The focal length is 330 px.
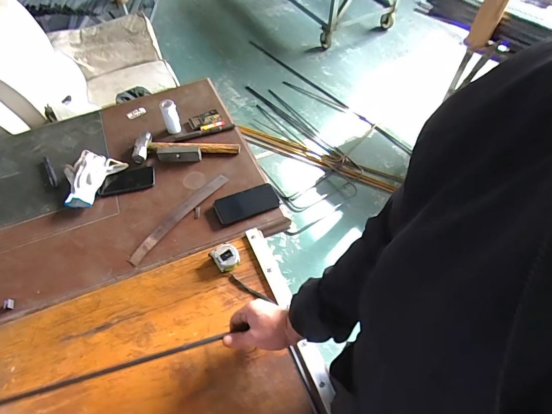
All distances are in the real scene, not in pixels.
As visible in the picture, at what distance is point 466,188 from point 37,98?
165.5 cm

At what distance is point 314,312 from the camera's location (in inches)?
20.83

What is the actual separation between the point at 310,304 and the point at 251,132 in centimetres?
175.4

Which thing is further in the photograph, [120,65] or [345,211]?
[120,65]

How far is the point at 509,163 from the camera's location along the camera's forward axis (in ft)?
0.75

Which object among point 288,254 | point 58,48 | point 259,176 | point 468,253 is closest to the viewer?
point 468,253

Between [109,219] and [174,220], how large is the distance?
0.19m

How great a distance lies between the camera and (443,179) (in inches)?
10.60

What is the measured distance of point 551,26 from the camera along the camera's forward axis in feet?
6.01

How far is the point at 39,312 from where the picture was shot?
27.18 inches

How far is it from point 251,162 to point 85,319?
1.876 feet

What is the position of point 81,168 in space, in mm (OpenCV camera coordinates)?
(-548, -107, 883)

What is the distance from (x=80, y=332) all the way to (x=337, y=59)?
2550mm

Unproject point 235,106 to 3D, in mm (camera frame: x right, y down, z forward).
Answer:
(-291, -709, 2335)

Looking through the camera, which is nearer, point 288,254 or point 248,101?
point 288,254

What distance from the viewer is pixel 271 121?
219.1 cm

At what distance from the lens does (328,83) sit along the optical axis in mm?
2395

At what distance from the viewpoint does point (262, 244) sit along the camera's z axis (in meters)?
0.79

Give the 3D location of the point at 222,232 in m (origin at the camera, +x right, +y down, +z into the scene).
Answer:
(-0.134, 0.064, 0.818)

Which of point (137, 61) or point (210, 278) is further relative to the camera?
point (137, 61)

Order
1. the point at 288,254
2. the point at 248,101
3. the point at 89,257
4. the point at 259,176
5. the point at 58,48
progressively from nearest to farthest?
the point at 89,257 → the point at 259,176 → the point at 288,254 → the point at 58,48 → the point at 248,101

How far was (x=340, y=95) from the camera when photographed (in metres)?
2.35

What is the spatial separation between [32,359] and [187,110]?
0.84m
